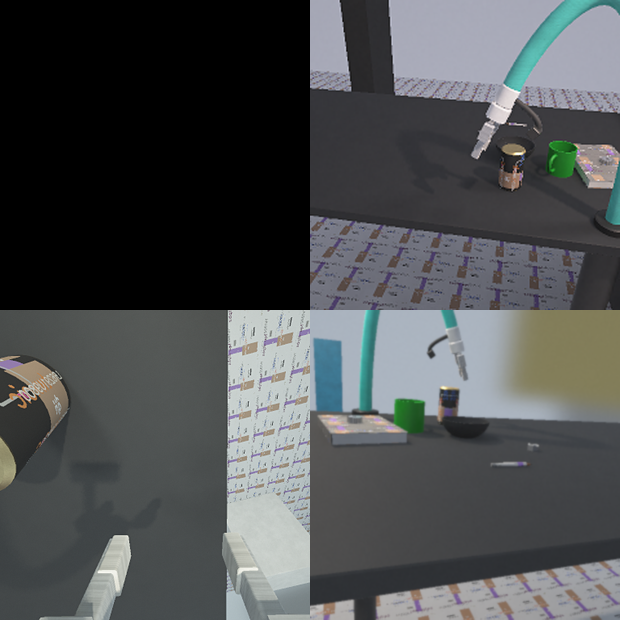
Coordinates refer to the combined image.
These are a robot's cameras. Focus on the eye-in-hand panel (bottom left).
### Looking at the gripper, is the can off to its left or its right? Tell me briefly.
Left, no doubt.

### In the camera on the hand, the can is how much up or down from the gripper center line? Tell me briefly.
8.2 centimetres up relative to the gripper axis.

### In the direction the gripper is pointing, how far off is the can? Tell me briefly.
Still 0.6 centimetres.

